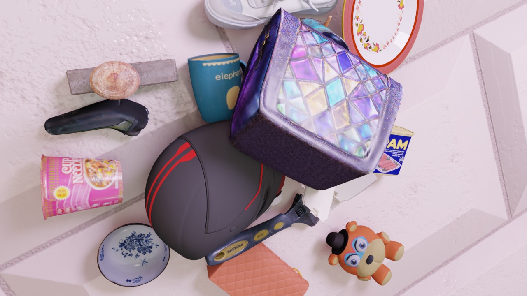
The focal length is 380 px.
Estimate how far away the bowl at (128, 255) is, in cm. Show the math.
Edges: (97, 255), (169, 255)
Physical size ≈ 12.4 cm
Size in pixels = 169 − 97 = 72 px
Depth = focal length × physical size ÷ size in pixels = 380 × 12.4 ÷ 72 = 65.4 cm
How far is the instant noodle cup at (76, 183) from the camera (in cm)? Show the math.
Edges: (40, 185), (122, 185)
Physical size ≈ 12.6 cm
Size in pixels = 122 − 40 = 82 px
Depth = focal length × physical size ÷ size in pixels = 380 × 12.6 ÷ 82 = 58.4 cm
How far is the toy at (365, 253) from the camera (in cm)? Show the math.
Edges: (326, 240), (391, 274)
Physical size ≈ 15.3 cm
Size in pixels = √((391 − 326)² + (274 − 240)²) = 73 px
Depth = focal length × physical size ÷ size in pixels = 380 × 15.3 ÷ 73 = 79.6 cm
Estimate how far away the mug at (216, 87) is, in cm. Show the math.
Edges: (216, 53), (216, 121)
Physical size ≈ 11.4 cm
Size in pixels = 121 − 53 = 68 px
Depth = focal length × physical size ÷ size in pixels = 380 × 11.4 ÷ 68 = 63.7 cm
